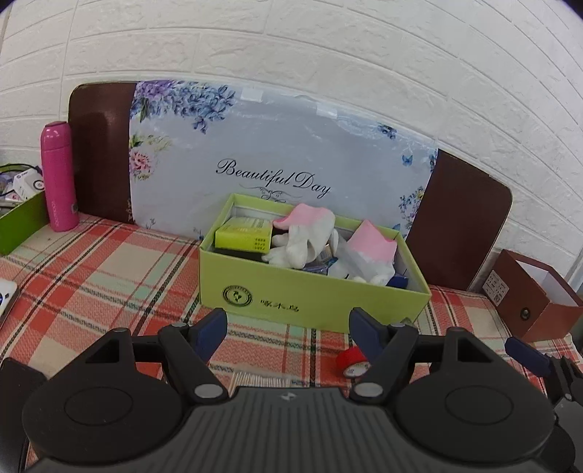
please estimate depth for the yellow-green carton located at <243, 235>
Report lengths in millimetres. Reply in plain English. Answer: The depth of the yellow-green carton located at <243, 235> is 309 mm.
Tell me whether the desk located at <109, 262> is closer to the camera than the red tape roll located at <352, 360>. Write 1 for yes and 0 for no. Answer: 0
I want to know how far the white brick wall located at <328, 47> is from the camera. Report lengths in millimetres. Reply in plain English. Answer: In camera coordinates, the white brick wall located at <328, 47> has a depth of 305 mm.
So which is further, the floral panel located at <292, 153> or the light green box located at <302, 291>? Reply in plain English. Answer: Given the floral panel located at <292, 153> and the light green box located at <302, 291>, the farther one from the lens is the floral panel.
